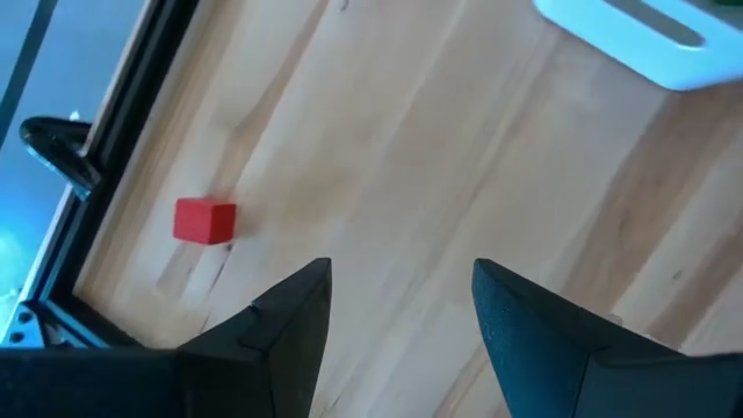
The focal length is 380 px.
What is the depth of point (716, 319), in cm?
22.8
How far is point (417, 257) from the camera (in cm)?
26.3
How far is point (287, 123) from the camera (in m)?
0.28
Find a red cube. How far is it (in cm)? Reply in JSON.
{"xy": [206, 221], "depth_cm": 26.2}
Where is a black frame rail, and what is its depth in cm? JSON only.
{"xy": [105, 151], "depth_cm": 29.1}
